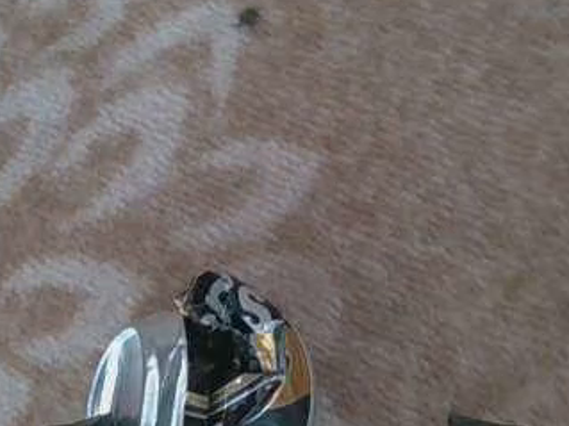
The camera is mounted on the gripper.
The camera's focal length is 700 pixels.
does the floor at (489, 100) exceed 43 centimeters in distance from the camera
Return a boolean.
False
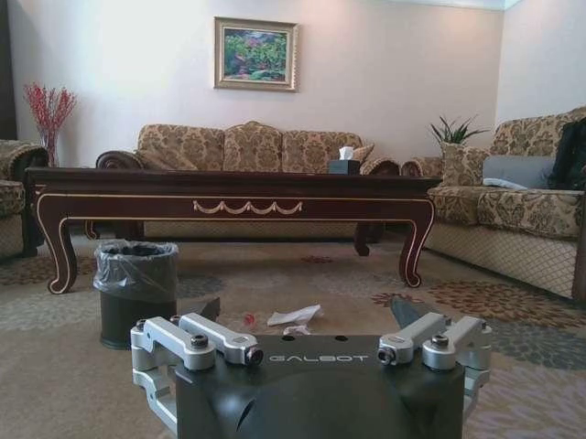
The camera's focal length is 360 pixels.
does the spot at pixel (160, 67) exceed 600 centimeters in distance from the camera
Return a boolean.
False
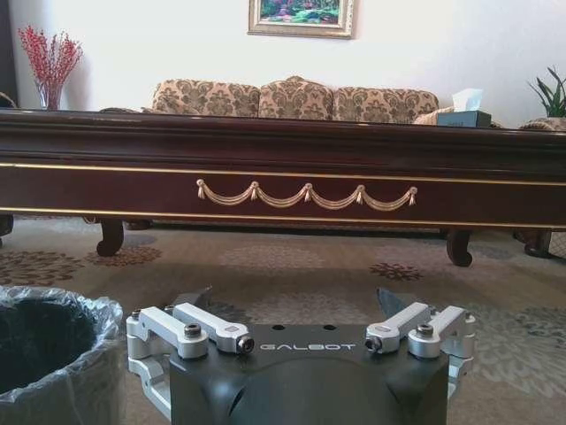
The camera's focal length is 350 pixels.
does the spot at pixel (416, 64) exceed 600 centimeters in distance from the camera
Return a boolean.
False
